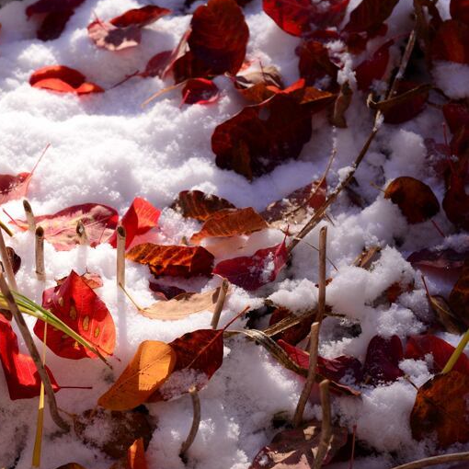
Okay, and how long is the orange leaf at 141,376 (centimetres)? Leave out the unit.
6
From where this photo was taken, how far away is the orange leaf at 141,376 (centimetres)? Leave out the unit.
67
